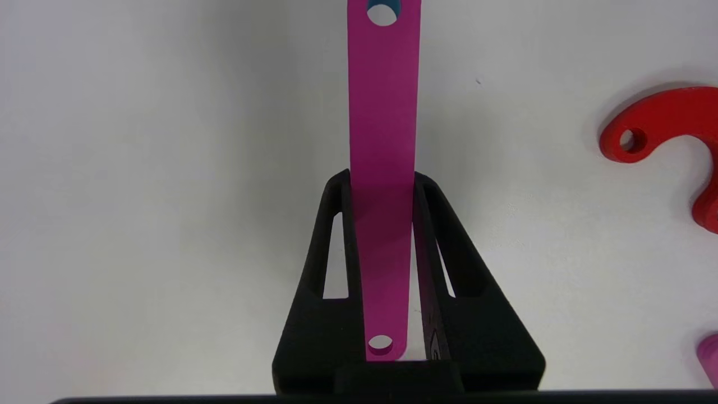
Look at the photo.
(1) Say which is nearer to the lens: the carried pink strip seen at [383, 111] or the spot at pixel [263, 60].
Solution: The carried pink strip seen at [383, 111].
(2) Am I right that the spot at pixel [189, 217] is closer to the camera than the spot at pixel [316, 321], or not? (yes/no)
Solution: No.
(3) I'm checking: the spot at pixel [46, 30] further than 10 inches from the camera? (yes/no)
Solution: No.
